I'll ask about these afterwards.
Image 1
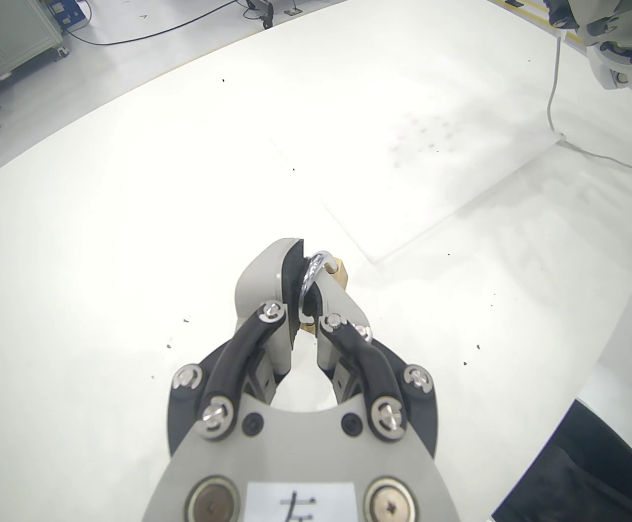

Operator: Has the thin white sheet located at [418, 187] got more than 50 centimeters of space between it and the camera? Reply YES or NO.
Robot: NO.
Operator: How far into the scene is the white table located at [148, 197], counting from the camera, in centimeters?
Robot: About 24.8 centimeters.
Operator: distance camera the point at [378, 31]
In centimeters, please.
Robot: Roughly 35.4 centimeters from the viewpoint.
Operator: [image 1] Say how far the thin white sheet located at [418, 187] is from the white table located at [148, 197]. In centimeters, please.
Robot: Straight line: 28.8 centimeters.
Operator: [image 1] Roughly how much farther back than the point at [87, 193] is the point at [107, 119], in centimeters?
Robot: Close to 4.2 centimeters.
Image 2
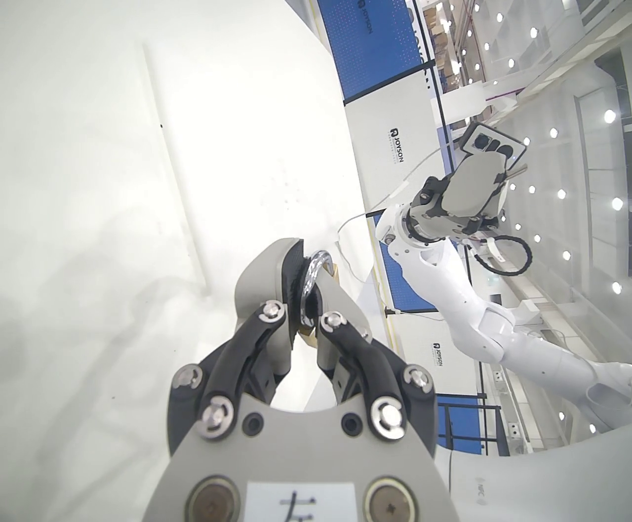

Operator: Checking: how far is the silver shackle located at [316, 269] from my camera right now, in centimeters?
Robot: 12.2 centimeters.
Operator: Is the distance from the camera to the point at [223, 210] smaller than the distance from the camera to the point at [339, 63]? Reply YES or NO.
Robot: YES.
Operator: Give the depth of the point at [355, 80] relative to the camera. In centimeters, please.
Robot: The depth is 277.2 centimeters.
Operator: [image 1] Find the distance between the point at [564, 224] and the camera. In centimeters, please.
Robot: Around 22.7 centimeters.
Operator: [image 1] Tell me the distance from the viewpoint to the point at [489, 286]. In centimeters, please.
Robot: About 20.7 centimeters from the camera.
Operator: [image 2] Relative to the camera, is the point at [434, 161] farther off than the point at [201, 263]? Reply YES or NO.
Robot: YES.
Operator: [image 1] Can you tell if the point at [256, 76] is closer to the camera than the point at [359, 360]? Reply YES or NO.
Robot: NO.
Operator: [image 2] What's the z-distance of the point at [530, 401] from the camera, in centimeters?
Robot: It's about 433.3 centimeters away.
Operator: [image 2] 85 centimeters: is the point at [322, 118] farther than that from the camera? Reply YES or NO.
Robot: NO.
